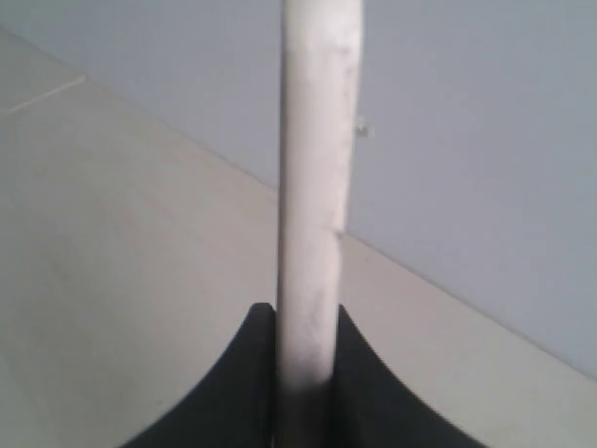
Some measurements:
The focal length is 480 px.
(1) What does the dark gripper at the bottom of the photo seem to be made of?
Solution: It seems to be made of black plastic or rubber.
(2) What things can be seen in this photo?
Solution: A pale upright rod, dark gripper parts at the bottom, a beige surface and a greyish wall-like area are in view.
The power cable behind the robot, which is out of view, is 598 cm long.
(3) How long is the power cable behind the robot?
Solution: The power cable is 598 cm long.
(4) Compute the depth of the spot at pixel 88,112 in camera coordinates. Report lengths in cm. Just the number.
Solution: 69.4
(5) Need the farther of the point at pixel 316,166 and the spot at pixel 490,15 from the camera.
Solution: spot at pixel 490,15
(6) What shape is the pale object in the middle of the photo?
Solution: A long, straight rod
